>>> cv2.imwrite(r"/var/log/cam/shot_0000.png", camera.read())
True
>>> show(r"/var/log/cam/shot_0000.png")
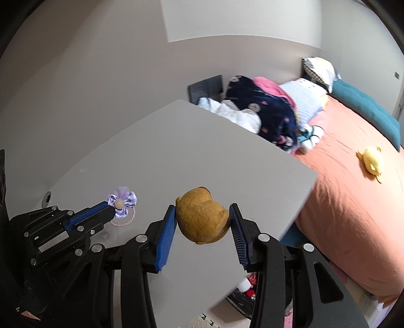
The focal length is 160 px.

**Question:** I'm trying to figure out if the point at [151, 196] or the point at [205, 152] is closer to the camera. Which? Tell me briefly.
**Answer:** Pretty sure it's the point at [151, 196].

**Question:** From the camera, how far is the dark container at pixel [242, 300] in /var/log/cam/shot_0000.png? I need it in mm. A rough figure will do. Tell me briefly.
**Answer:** About 525 mm.

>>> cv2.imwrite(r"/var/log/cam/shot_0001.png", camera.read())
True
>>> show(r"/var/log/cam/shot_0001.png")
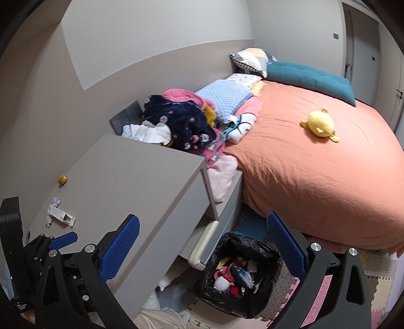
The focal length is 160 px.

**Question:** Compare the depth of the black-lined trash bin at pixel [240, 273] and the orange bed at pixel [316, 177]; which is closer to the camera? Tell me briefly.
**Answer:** The orange bed is nearer.

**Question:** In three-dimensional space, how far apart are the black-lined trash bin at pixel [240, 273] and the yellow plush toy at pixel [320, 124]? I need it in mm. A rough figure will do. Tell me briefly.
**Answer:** Looks like 926 mm.

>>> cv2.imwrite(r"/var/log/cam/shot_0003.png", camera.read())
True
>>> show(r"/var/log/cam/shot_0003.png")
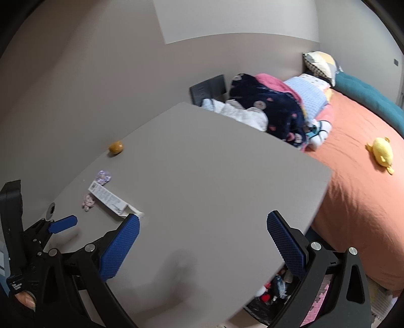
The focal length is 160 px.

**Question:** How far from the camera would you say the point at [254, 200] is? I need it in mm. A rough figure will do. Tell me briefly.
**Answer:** Approximately 227 mm.

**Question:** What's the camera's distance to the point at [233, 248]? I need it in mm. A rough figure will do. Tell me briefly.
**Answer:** The depth is 188 mm.

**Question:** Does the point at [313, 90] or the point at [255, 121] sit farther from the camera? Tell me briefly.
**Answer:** The point at [313, 90] is further away.

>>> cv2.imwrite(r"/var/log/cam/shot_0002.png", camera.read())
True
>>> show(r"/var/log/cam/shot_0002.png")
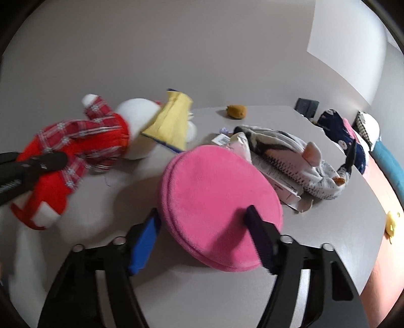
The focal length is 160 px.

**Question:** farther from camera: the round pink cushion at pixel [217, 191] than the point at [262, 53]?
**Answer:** no

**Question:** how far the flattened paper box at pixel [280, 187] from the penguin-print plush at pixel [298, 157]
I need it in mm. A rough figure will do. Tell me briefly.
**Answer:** I get 44 mm.

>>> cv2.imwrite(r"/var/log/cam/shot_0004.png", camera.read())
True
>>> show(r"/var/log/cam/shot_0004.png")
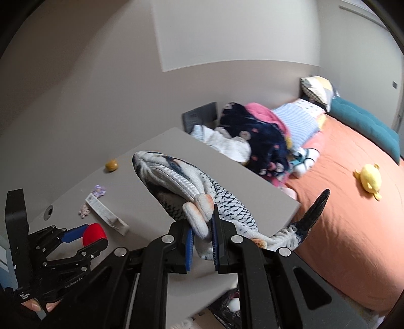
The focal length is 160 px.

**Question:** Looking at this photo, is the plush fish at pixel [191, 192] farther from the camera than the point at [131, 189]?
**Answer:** no

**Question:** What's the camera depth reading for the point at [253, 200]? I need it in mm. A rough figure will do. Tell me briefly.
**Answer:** The camera is 305 mm from the point at [253, 200].

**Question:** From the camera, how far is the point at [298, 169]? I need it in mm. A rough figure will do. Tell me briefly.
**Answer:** The camera is 631 mm from the point at [298, 169].

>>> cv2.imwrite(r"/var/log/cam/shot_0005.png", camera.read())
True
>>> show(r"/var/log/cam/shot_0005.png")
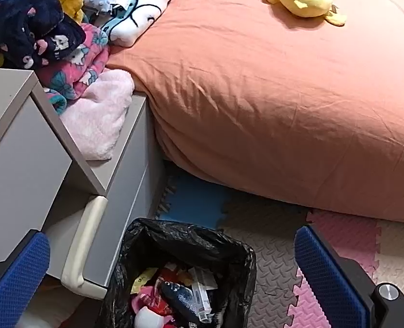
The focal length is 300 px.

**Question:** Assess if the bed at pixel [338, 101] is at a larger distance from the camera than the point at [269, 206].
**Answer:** no

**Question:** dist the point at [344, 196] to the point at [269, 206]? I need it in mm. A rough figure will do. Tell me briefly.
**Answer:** Roughly 260 mm in a straight line.

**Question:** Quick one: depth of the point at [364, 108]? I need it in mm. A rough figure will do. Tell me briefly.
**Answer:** Approximately 637 mm.

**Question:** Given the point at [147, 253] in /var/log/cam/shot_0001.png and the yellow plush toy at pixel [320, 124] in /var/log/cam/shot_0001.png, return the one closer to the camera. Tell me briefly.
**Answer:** The point at [147, 253] in /var/log/cam/shot_0001.png is the nearer one.

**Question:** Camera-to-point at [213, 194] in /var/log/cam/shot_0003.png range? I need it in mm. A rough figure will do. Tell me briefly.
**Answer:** 248 mm or so.

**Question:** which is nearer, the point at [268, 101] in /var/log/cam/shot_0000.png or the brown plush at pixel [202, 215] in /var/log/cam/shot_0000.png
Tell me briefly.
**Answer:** the brown plush at pixel [202, 215] in /var/log/cam/shot_0000.png

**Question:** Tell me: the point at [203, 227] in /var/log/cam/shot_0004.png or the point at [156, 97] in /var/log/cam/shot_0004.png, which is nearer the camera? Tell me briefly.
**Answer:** The closer one is the point at [203, 227] in /var/log/cam/shot_0004.png.

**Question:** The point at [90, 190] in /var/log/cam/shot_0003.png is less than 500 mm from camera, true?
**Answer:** yes

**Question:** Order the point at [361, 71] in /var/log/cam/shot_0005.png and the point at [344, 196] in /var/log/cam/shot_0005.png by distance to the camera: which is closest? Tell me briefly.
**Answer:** The point at [361, 71] in /var/log/cam/shot_0005.png is closest.

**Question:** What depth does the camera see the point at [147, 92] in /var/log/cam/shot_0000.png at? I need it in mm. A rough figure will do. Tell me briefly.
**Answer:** The depth is 418 mm.

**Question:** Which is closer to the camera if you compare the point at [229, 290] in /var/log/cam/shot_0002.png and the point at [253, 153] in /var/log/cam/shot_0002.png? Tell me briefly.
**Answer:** The closer one is the point at [229, 290] in /var/log/cam/shot_0002.png.

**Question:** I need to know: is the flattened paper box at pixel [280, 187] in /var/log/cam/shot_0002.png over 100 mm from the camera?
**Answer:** yes

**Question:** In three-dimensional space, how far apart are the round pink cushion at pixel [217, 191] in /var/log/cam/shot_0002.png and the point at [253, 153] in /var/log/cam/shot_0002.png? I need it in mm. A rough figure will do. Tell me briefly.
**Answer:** The distance is about 120 mm.

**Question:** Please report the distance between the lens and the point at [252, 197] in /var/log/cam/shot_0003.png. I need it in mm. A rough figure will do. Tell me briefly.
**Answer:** Roughly 232 mm from the viewpoint.

